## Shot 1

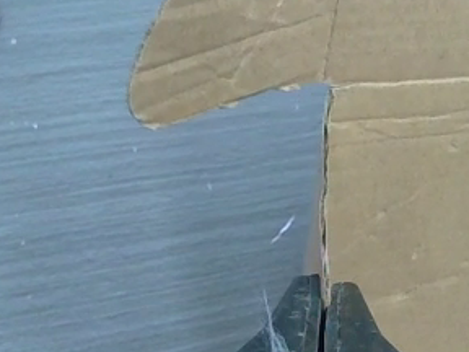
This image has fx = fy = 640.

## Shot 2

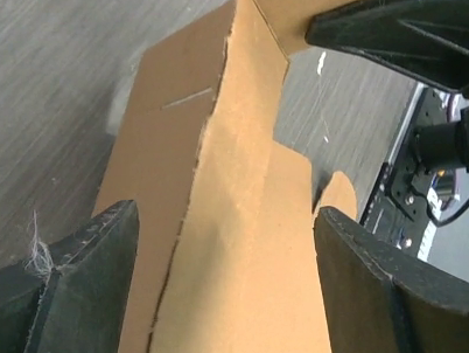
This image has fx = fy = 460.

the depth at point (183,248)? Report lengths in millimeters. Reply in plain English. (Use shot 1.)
Point (183,248) lies at roughly 400 mm from the camera.
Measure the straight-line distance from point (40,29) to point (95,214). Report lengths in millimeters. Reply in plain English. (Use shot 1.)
As the crow flies, point (40,29) to point (95,214) is 150 mm.
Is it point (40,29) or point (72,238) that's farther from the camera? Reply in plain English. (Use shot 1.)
Comparing how far point (40,29) and point (72,238) are from the camera, the farther is point (40,29).
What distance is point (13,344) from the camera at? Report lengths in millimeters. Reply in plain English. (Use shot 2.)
The picture puts point (13,344) at a depth of 66 mm.
